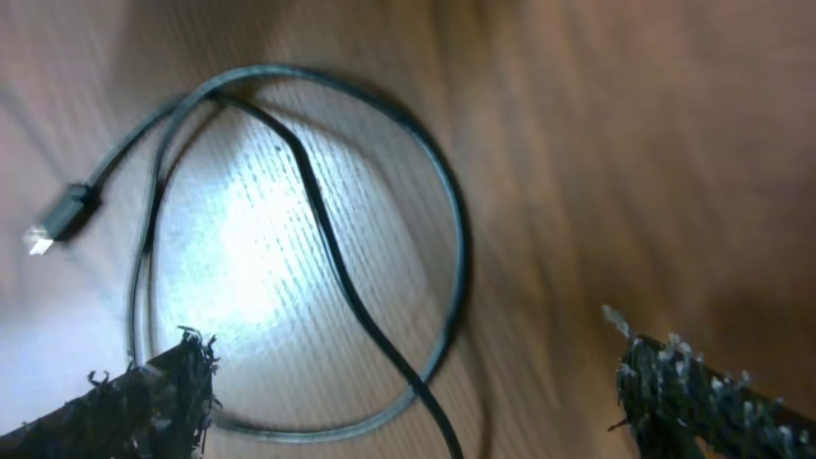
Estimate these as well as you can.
Operator question: is the small plug to the gripper's left in this view?
A. No
B. Yes
B
How far should I advance the hand so its fingertips are level with the small plug?
A. 12.0 cm
B. 5.6 cm
A
